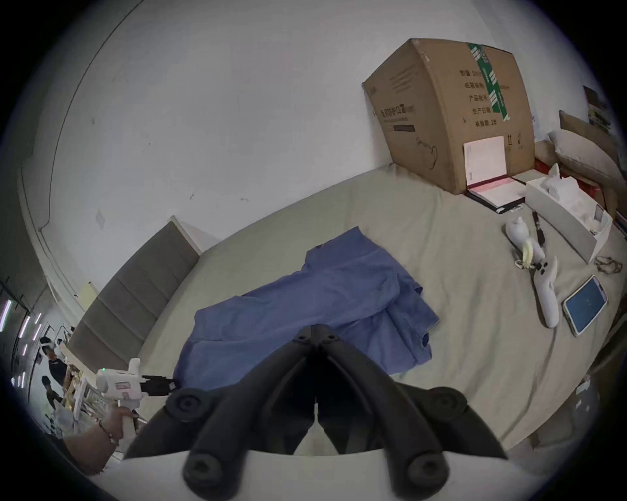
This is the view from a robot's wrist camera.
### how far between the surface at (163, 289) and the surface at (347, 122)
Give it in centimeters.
144.2

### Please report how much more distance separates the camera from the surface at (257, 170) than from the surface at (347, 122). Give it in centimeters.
15.1

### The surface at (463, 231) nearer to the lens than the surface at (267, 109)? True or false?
true

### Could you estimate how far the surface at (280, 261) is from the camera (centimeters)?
60.1

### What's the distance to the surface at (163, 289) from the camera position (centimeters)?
86.6

